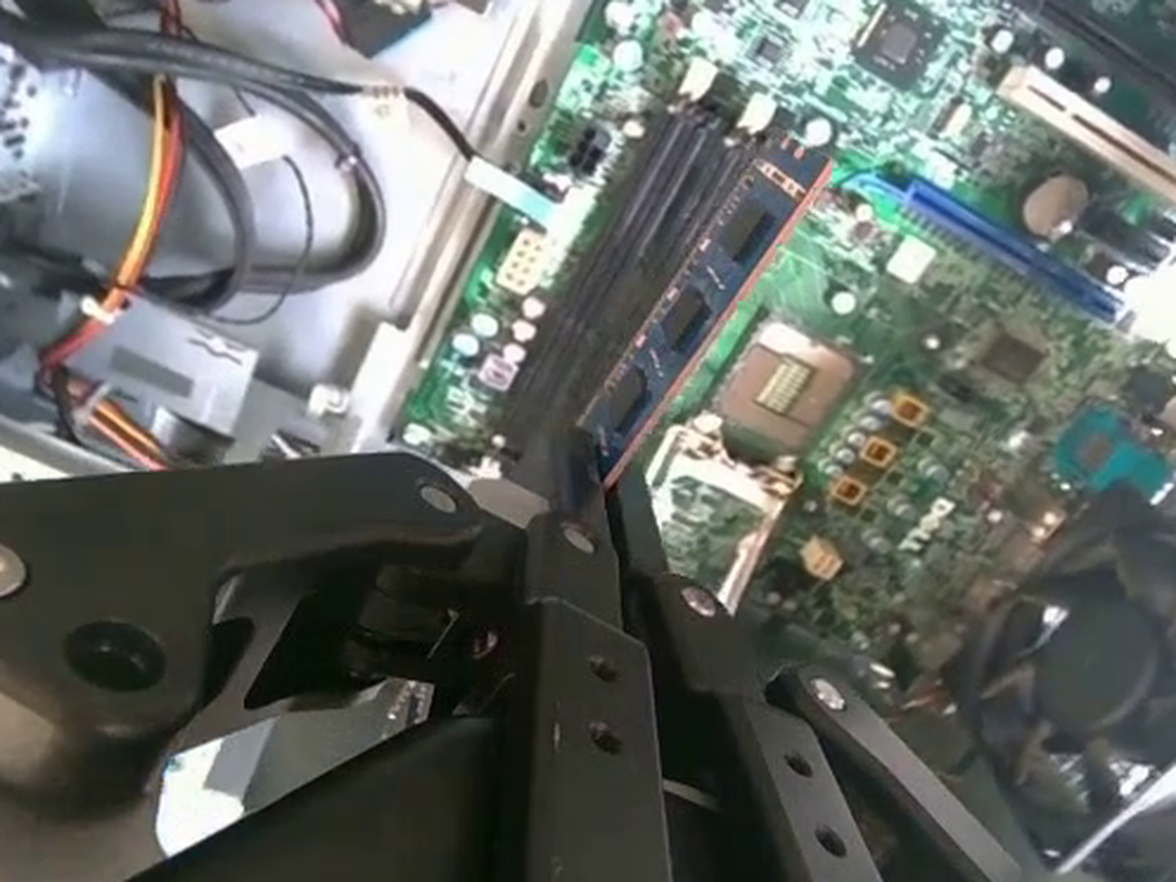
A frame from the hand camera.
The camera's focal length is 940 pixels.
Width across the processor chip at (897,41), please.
~2.2 cm.

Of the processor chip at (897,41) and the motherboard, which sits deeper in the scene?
The motherboard.

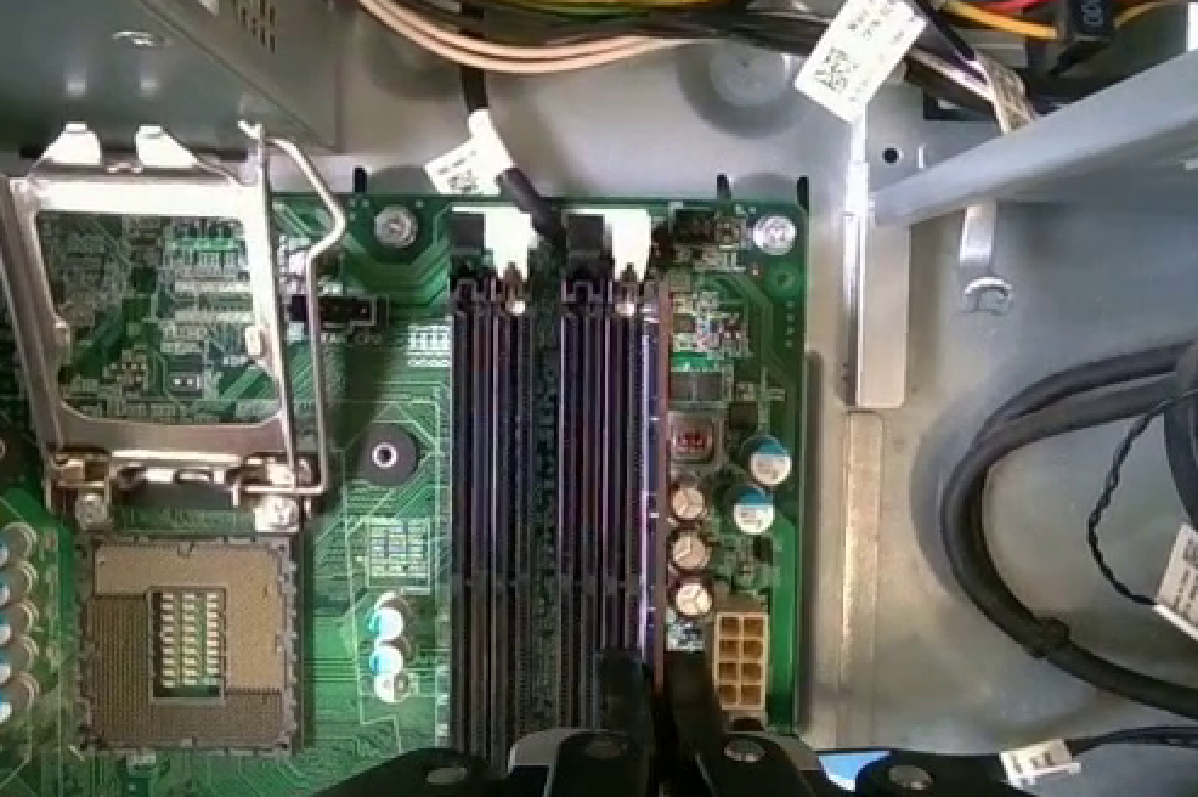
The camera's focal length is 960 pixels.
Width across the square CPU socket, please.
~4.0 cm.

